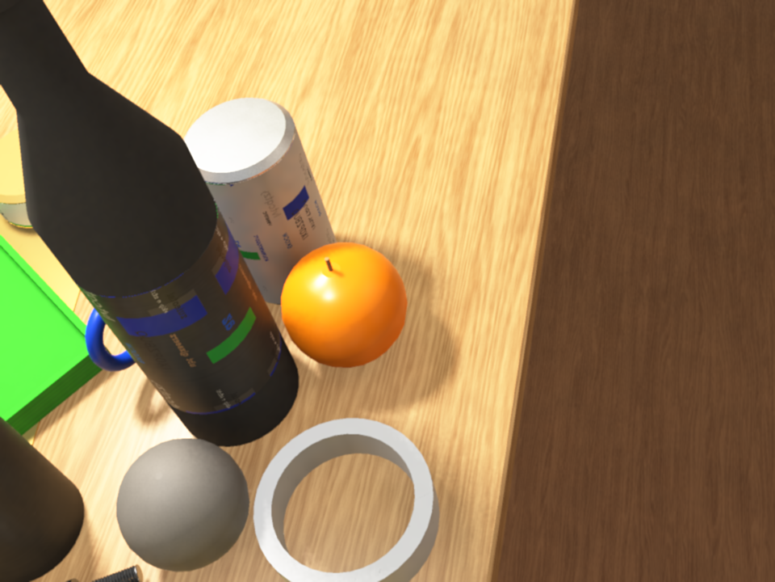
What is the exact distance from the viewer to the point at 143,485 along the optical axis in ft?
1.451

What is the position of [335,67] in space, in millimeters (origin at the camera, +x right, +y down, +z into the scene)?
(-41, -176, 710)

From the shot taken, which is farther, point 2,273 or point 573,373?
point 573,373

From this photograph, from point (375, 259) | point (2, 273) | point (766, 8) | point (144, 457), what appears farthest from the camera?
point (766, 8)

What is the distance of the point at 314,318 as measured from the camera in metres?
0.495

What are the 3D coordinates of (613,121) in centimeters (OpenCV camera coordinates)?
(42.0, -31.5, 167.7)

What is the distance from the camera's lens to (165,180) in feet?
1.249

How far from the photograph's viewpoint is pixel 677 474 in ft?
4.127

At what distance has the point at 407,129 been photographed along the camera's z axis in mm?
653

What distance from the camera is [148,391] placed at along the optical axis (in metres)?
0.558

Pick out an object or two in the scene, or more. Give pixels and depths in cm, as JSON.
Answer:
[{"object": "ball", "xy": [182, 504], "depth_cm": 43.7}]

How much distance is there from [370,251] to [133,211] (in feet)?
0.562

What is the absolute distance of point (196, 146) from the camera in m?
0.499

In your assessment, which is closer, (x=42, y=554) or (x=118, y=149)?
(x=118, y=149)

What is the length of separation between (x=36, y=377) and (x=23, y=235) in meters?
0.134

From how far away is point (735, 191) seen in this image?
1530 millimetres

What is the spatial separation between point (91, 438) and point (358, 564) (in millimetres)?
188
